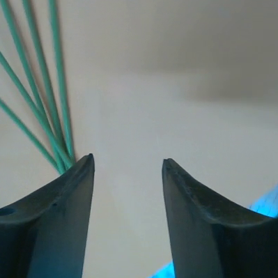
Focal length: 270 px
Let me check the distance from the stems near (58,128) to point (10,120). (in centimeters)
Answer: Close to 5.8 cm.
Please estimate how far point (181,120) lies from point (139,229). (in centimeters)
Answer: Close to 11.6 cm.
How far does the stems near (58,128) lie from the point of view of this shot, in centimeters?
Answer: 23.4 cm or so.
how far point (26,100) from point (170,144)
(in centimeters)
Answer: Straight line: 13.2 cm.
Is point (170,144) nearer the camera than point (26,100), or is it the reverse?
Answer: Point (170,144), it seems.
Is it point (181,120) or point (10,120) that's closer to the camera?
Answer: Point (181,120), by the look of it.
